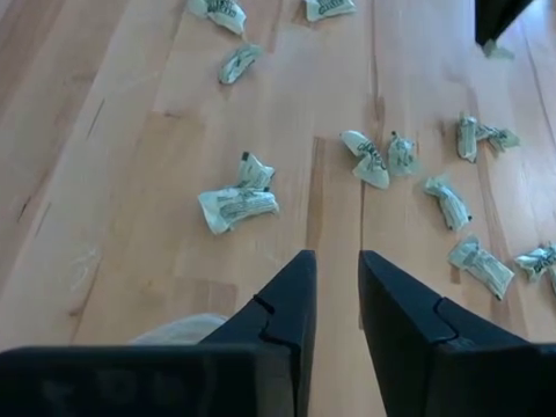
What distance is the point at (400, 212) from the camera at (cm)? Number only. 30.6
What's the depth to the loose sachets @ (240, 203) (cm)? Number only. 26.4
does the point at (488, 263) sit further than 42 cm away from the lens no
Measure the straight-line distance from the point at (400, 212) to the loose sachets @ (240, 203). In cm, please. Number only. 13.4
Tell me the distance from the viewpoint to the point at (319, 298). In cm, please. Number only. 26.4
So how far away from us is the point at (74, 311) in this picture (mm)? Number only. 232
